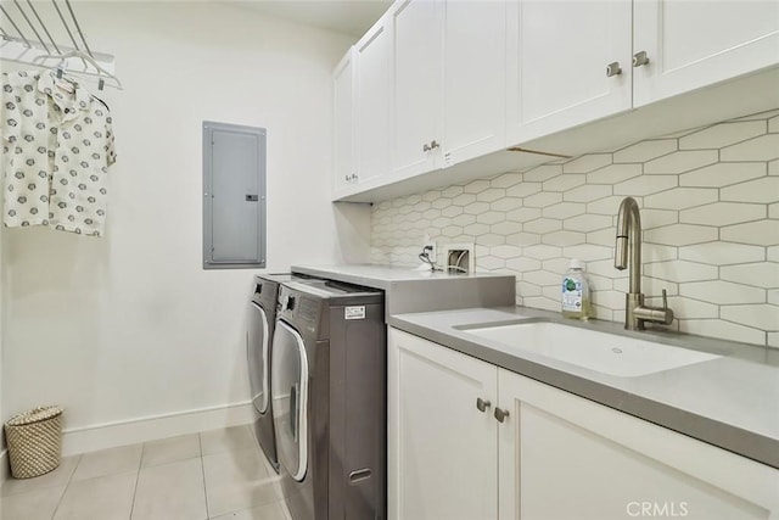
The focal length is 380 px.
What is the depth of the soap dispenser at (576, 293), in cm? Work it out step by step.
Edges: (574, 260), (576, 319)
Physical size: about 20.4 cm
Apparent size = sqrt((576 - 574)^2 + (319 - 260)^2) = 59 px
Depth = focal length * physical size / apparent size = 380 * 20.4 / 59 = 131.4 cm
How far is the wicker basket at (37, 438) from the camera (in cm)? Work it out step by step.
Edges: (33, 408), (33, 478)
Physical size: about 34.2 cm
Apparent size = 478 - 408 = 70 px
Depth = focal length * physical size / apparent size = 380 * 34.2 / 70 = 185.7 cm
